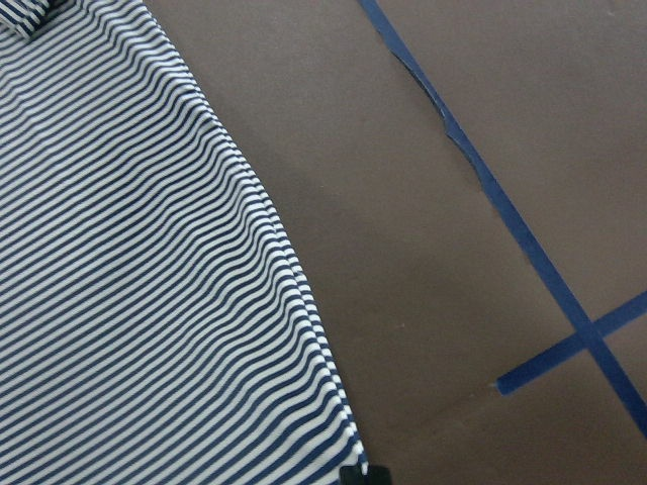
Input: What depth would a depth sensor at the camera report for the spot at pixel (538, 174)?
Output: Estimated at 11.0 inches.
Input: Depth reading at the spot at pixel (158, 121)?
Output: The depth is 11.1 inches.
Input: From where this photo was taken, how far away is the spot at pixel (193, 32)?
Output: About 12.3 inches from the camera.
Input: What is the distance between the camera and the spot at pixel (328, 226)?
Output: Maybe 11.2 inches.
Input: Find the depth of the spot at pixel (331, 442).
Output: Approximately 7.8 inches.
